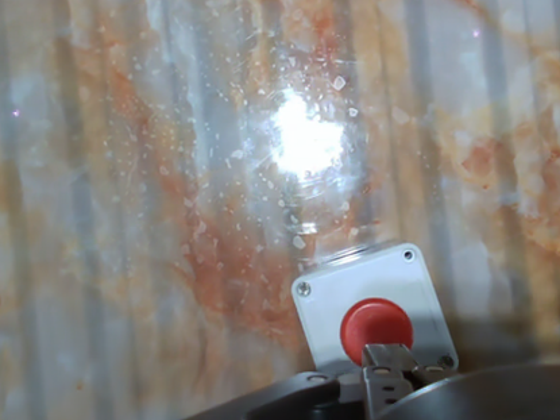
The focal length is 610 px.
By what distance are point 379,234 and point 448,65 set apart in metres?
0.115

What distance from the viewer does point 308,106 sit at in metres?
0.393

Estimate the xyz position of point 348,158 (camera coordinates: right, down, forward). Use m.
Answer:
(0.044, -0.033, 0.390)

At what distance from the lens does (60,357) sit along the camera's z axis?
40.3 centimetres

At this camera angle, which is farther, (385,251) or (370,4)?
(370,4)

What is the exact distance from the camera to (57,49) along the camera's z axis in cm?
40.7

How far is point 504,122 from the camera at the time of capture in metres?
0.383

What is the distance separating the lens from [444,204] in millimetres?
385

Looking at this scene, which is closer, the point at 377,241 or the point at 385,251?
the point at 385,251

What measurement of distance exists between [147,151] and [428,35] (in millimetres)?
195

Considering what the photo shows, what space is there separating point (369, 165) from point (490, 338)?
0.133 m

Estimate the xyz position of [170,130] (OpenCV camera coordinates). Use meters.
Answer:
(-0.071, -0.052, 0.400)

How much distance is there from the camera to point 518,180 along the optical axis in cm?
38.1

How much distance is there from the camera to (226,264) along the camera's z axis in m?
0.396

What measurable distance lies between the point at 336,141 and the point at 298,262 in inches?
3.22

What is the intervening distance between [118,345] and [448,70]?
0.276m

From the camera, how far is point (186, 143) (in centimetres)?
39.9

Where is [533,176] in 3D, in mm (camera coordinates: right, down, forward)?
(158, -21, 381)

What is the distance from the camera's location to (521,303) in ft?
1.250

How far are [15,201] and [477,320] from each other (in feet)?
1.016
